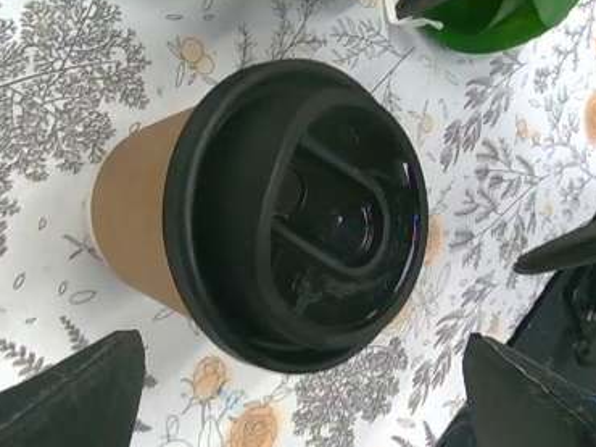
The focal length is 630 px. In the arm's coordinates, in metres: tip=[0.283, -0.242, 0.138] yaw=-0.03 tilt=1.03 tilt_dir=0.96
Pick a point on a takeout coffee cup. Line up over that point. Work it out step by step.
Takeout coffee cup: at (263, 210)
Going straight down, the gripper lands at: (261, 338)
Gap right in the image ≈ -0.008 m
Gap up in the image ≈ 0.032 m
Image right, in the arm's axes = (cos(yaw), sin(yaw)) = (cos(-0.03), sin(-0.03)) = (1.000, -0.030)
Image up, in the arm's axes = (-sin(yaw), cos(yaw)) = (0.030, 1.000)
Move = gap right × image right + gap up × image up = -0.008 × (1.000, -0.030) + 0.032 × (0.030, 1.000) = (-0.007, 0.032) m
Goal = tip + move = (0.283, -0.242) + (-0.007, 0.032) = (0.276, -0.210) m
Length of the move = √((-0.007)² + 0.032²) = 0.033 m
Lined up already (within 0.02 m)? 0.033 ≥ 0.02, so no
